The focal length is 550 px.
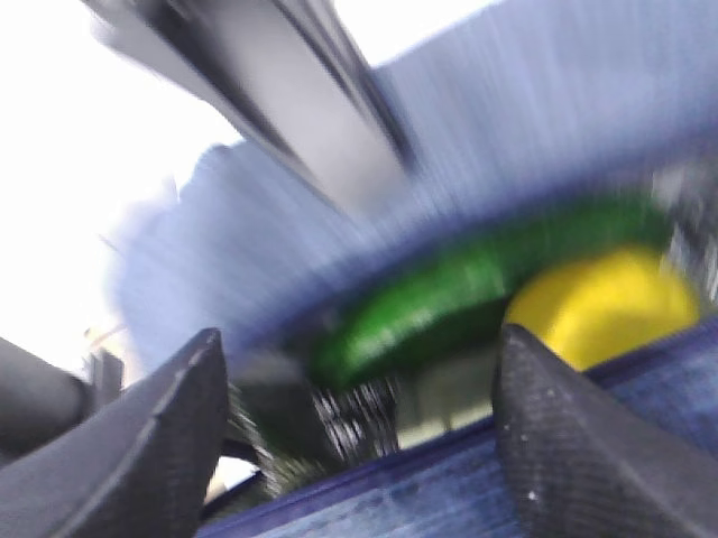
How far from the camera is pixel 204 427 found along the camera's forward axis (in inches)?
4.02

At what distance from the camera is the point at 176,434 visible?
3.50 inches

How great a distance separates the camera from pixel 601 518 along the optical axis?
2.76 inches

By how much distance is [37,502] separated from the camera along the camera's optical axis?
6.1 centimetres

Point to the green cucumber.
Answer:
(449, 297)

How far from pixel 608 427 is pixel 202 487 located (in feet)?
0.23

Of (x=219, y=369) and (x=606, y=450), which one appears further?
(x=219, y=369)

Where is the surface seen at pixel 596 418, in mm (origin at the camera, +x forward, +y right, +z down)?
(81, 34, 25)

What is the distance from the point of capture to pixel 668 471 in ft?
0.22

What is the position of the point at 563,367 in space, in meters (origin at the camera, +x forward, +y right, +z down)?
(0.097, 0.035, 0.021)

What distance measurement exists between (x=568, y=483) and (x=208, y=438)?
64mm

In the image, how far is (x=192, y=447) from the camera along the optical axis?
9.6 centimetres

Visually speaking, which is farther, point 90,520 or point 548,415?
point 548,415

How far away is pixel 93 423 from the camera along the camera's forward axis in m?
0.08

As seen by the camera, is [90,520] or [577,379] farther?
[577,379]

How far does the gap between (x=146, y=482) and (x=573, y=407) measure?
0.207ft

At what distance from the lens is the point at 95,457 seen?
0.07 m

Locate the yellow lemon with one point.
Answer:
(601, 304)
